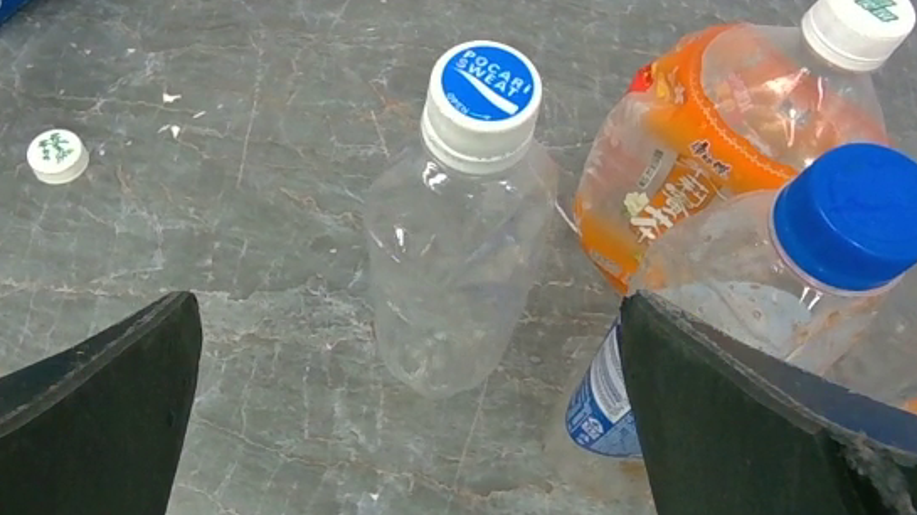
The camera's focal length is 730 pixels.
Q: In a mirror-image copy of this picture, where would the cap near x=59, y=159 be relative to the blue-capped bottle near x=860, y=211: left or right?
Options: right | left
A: right
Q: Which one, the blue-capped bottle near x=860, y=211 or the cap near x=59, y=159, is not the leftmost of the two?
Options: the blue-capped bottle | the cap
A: the blue-capped bottle
